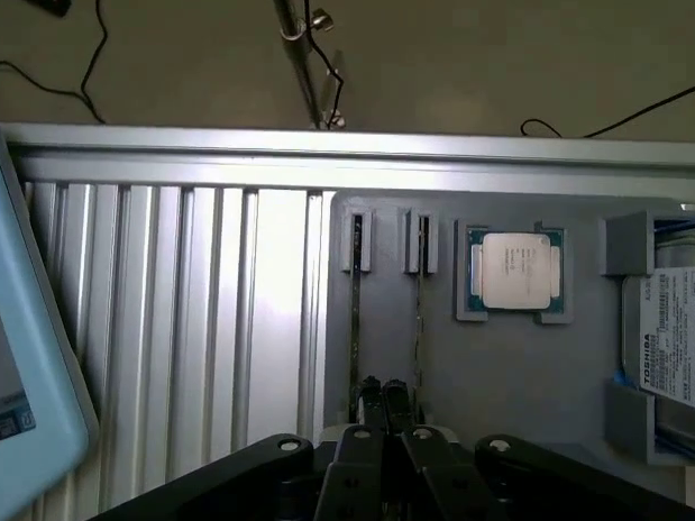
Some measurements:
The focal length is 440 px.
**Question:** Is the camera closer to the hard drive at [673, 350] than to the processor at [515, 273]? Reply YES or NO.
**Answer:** YES.

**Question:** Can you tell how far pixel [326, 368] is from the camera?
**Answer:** 25.5 centimeters from the camera.

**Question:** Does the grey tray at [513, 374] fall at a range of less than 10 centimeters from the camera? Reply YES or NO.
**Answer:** NO.

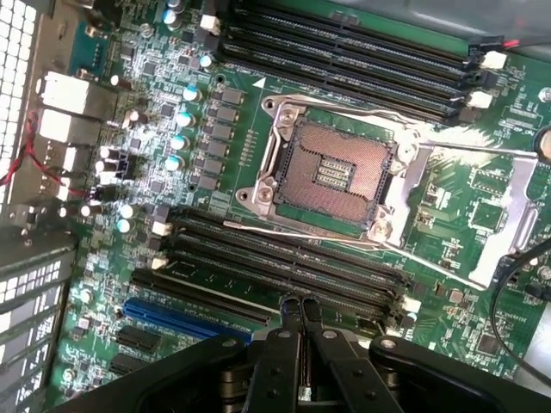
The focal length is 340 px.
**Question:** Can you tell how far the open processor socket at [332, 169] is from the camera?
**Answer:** 19.8 centimeters from the camera.

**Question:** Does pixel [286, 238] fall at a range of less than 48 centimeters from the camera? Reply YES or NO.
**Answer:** YES.

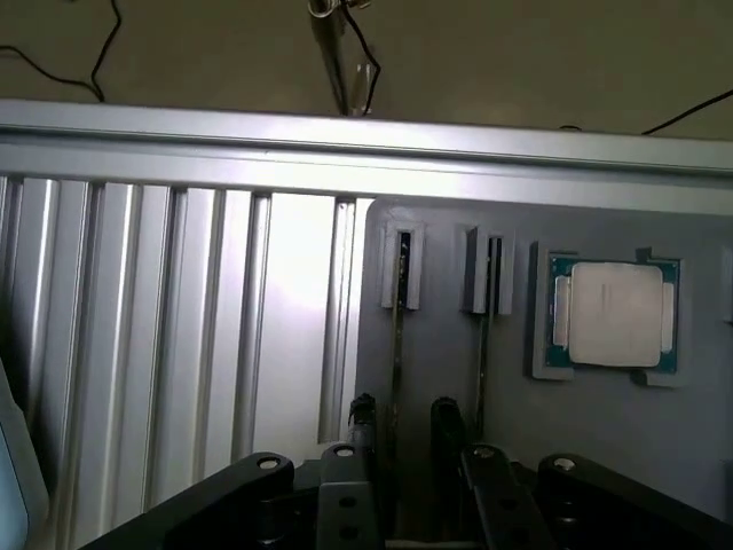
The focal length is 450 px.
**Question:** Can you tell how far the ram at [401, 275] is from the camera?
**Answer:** 17.8 centimeters from the camera.

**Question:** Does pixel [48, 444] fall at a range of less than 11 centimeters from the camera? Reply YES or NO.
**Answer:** NO.

